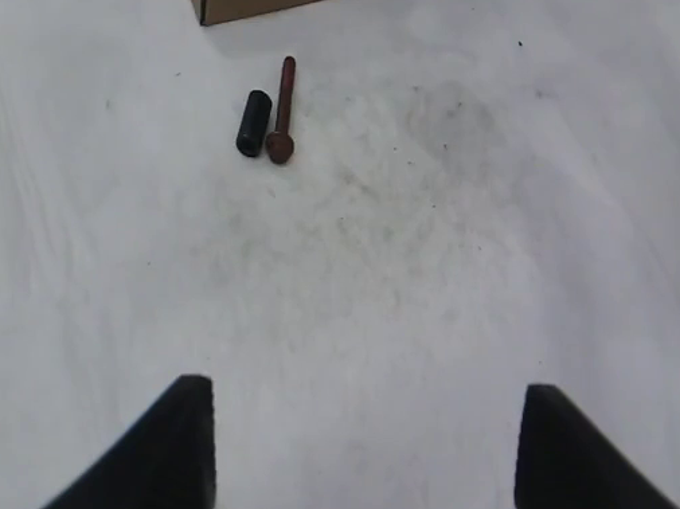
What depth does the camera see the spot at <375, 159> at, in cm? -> 42cm.
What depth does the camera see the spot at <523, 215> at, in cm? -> 43cm.
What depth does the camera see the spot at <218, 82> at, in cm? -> 42cm.
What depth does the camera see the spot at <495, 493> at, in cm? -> 35cm.
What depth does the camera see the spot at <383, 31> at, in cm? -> 46cm.
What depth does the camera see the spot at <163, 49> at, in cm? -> 42cm.
